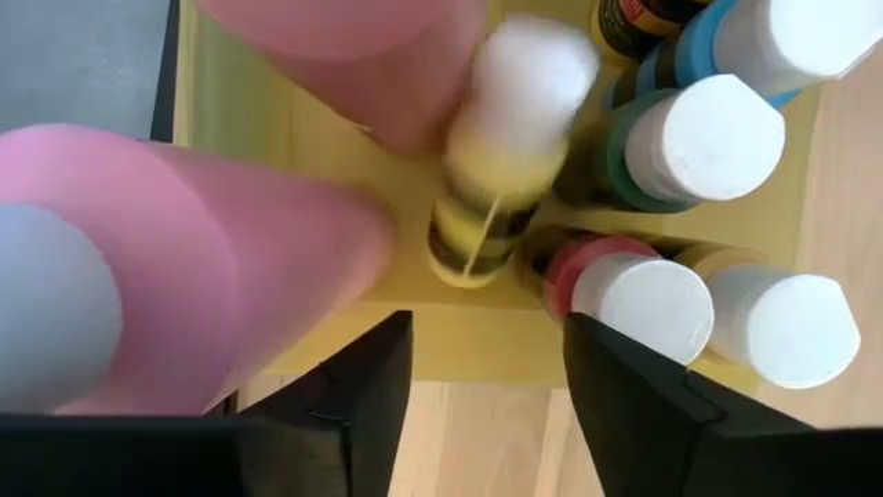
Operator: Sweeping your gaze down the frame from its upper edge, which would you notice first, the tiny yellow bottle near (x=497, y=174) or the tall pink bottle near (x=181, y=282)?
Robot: the tiny yellow bottle
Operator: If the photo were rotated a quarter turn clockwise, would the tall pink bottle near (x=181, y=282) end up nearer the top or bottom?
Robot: top
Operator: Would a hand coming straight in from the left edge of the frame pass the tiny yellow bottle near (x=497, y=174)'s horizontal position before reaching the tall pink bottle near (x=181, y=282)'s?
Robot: no
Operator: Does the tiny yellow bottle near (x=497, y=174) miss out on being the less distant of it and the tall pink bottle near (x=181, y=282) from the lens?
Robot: yes
